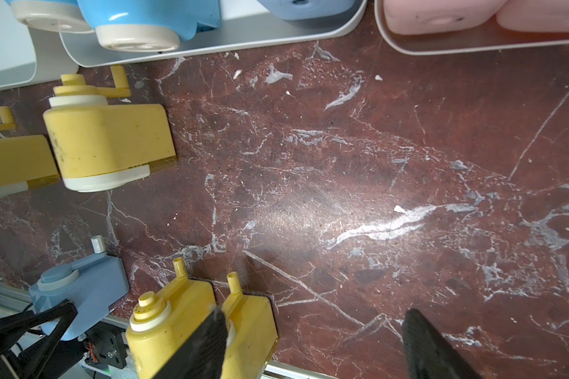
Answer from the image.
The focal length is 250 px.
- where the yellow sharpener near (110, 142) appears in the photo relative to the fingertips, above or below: Above
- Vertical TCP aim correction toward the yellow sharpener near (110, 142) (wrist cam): Up
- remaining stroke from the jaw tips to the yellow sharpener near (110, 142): 135 millimetres
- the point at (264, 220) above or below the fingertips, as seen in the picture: Above
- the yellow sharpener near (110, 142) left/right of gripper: Left
